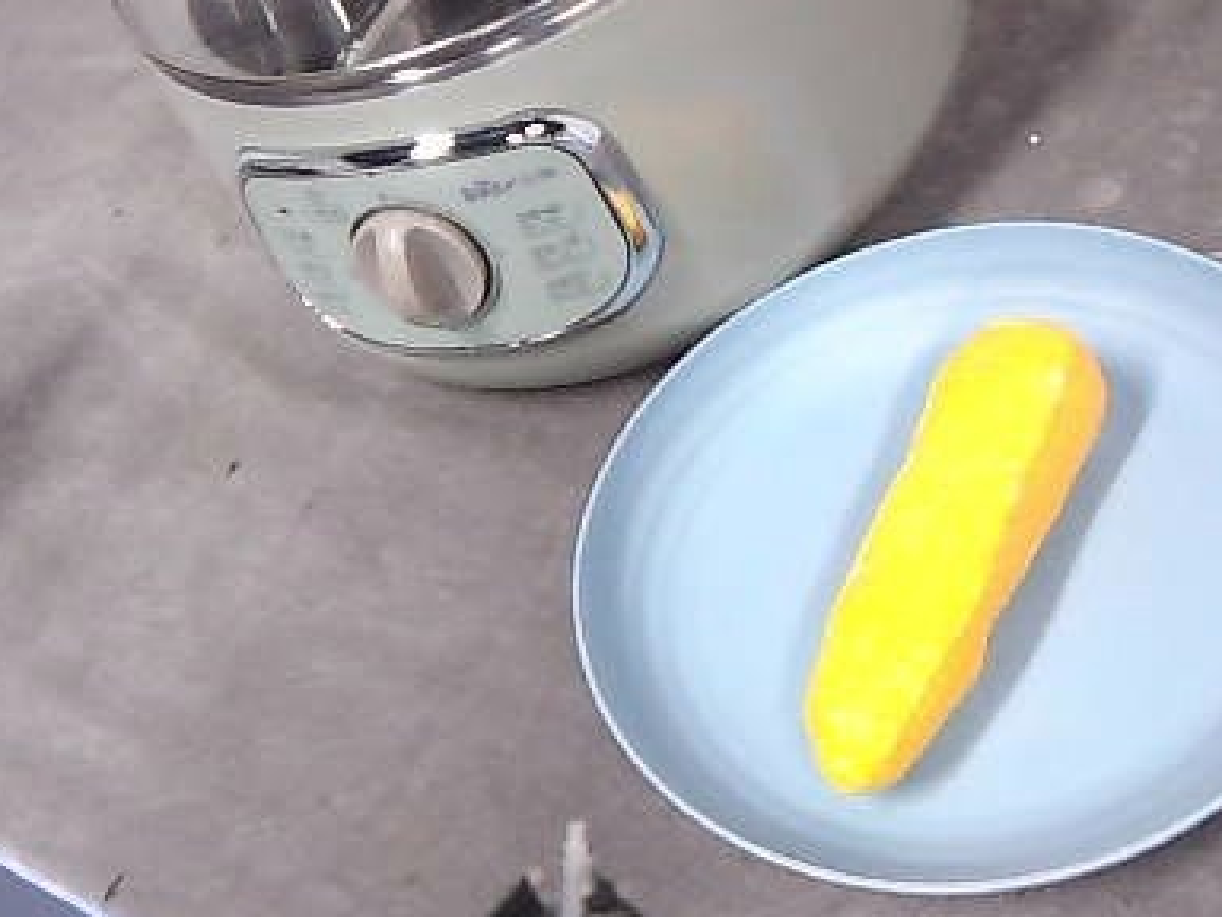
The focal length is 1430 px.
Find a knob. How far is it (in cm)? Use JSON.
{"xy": [418, 256], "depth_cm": 39.6}
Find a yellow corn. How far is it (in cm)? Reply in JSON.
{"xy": [1019, 399], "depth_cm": 35.8}
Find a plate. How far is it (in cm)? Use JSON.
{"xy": [1182, 628], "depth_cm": 35.1}
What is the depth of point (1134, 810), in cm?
32.9
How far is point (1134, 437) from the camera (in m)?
0.384
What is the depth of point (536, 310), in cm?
41.2
